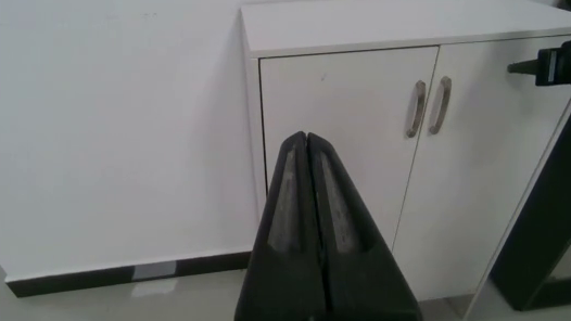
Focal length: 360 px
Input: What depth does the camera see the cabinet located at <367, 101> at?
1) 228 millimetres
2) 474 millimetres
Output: 2
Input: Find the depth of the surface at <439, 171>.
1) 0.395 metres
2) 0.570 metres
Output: 2
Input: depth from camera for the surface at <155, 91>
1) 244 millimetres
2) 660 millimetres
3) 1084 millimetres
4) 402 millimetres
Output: 2
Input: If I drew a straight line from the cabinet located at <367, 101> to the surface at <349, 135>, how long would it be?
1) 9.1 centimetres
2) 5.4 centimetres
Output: 2
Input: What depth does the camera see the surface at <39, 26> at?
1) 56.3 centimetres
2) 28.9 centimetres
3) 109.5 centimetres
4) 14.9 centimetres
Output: 1
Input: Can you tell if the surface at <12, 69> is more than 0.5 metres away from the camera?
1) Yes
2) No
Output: 1
